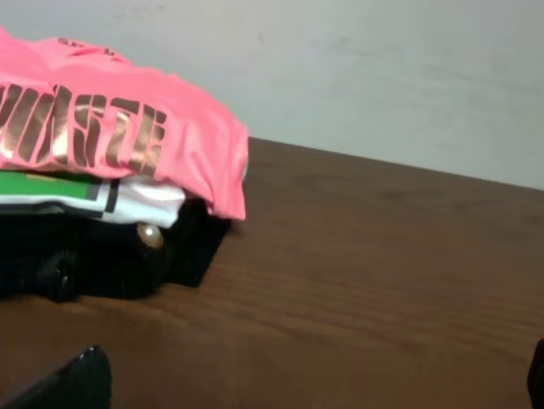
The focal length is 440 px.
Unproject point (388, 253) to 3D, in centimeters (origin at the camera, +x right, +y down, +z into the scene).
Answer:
(11.9, 4.9, 43.7)

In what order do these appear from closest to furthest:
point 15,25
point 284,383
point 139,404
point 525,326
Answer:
point 139,404, point 284,383, point 525,326, point 15,25

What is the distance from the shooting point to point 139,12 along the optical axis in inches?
21.49

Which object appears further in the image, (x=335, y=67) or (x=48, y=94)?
(x=335, y=67)

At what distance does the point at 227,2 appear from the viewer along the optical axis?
536mm

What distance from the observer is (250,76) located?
0.58 metres

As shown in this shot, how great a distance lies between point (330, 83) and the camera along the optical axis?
0.58 m

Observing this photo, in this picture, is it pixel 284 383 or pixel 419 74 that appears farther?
pixel 419 74

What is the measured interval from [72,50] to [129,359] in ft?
0.95

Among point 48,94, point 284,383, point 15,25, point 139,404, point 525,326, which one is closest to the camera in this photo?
point 139,404

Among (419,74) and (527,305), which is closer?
(527,305)

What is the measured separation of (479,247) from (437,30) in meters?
0.28

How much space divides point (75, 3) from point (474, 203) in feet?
1.83

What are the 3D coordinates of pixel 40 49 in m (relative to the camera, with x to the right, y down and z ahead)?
(-0.206, -0.138, 0.412)

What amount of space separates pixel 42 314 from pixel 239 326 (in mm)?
132

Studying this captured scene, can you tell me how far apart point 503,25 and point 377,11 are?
164mm

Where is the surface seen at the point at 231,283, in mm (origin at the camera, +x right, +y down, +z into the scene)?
(-32, 64, 365)

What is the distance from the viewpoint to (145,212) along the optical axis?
12.45 inches

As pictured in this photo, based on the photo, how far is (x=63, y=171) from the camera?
0.31 m

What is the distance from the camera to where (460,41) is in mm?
545

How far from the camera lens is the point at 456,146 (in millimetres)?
618

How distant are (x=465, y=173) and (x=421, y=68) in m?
0.18

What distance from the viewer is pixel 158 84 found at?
1.307ft
